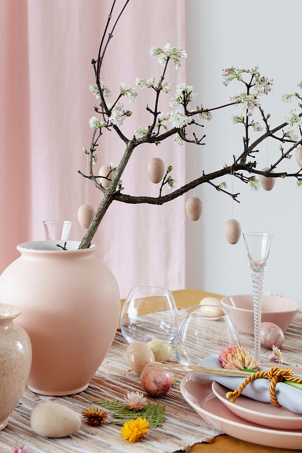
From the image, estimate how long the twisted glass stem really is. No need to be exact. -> 15 cm or so.
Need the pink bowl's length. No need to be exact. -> Around 15 cm, longest side.
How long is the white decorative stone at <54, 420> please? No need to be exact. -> Estimated 7 cm.
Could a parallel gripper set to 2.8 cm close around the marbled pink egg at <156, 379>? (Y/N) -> N
